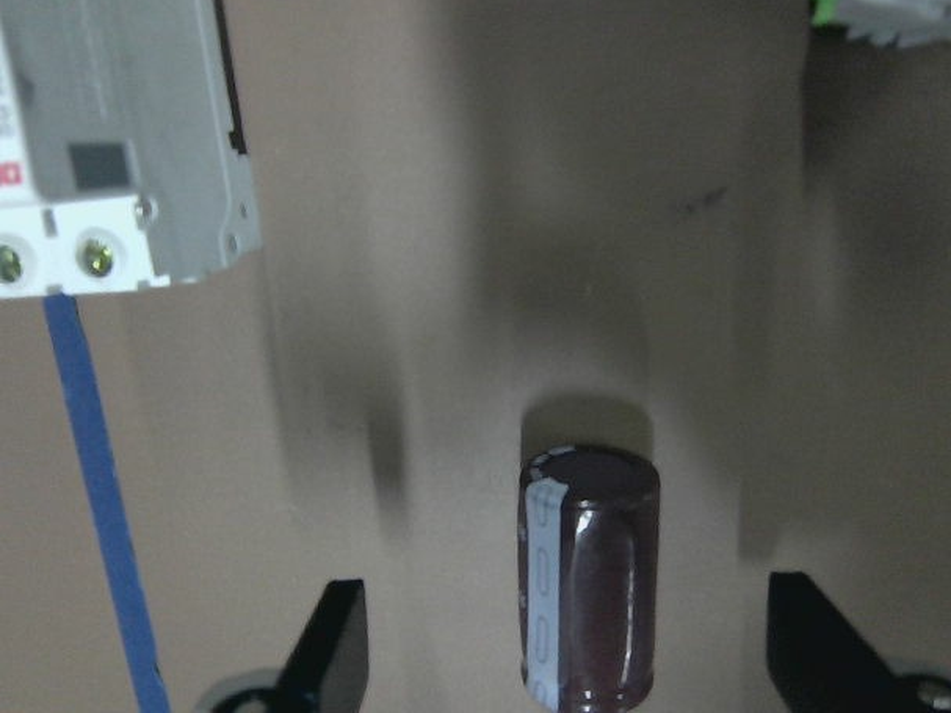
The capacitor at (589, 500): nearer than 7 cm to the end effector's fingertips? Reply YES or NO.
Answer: YES
